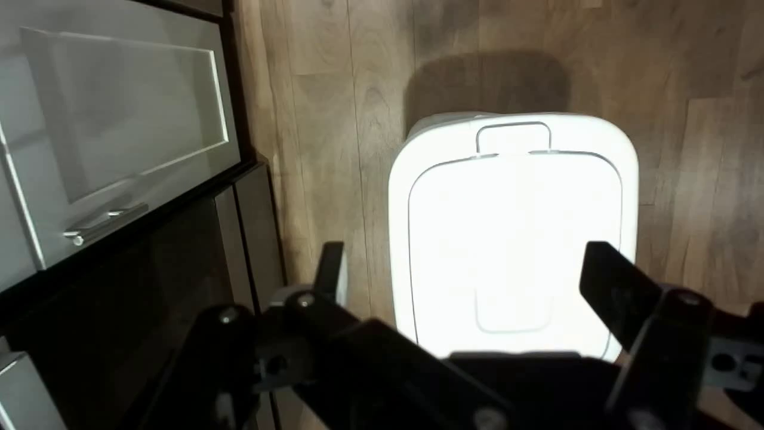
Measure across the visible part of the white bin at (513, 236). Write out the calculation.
Actual size ≈ 31.4 cm
Edges: (388, 231), (636, 238)
Size in the image = √((636 − 388)² + (238 − 231)²) = 248 px
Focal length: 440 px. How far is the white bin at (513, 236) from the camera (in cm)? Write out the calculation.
Depth = focal length × actual size ÷ size in the image = 440 × 31.4 ÷ 248 = 55.7 cm
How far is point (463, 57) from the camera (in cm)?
104.5
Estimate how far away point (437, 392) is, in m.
0.075
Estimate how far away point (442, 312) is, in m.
0.595
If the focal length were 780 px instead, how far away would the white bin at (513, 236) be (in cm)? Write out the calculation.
Depth = focal length × actual size ÷ size in the image = 780 × 31.4 ÷ 248 = 98.8 cm
